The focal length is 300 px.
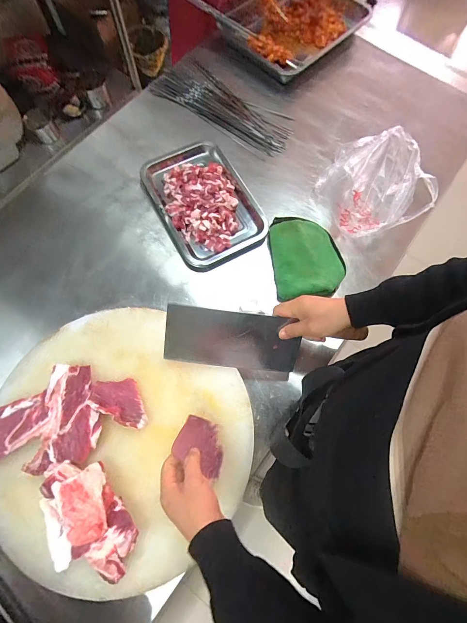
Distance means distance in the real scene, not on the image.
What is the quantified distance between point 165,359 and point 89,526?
267 millimetres

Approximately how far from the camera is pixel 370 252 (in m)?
0.671

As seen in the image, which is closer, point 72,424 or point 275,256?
point 72,424

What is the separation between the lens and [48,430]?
480mm

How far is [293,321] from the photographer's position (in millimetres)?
502

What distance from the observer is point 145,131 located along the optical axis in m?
0.781

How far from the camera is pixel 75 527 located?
1.413 ft

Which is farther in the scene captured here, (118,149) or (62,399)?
(118,149)

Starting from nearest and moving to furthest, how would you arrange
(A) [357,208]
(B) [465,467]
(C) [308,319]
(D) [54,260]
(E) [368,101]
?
(B) [465,467]
(C) [308,319]
(D) [54,260]
(A) [357,208]
(E) [368,101]

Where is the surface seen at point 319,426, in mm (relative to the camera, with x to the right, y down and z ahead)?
(105, 141, 370)

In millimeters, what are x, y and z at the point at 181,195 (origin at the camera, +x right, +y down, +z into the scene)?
(-117, -263, 685)

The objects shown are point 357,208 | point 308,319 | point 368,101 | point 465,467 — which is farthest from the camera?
point 368,101

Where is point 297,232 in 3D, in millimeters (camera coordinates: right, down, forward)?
(139, -173, 659)

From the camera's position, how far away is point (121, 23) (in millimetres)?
1511

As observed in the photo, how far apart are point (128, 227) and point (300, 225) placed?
392 mm

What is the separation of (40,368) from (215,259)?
0.395 metres

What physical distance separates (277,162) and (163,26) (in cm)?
176.2

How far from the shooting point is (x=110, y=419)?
523 mm

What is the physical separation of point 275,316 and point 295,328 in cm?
3.9

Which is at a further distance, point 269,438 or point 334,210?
point 334,210

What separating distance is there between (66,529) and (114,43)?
8.622 ft

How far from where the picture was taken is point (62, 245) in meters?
0.653

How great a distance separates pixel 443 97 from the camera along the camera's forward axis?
89.4 centimetres
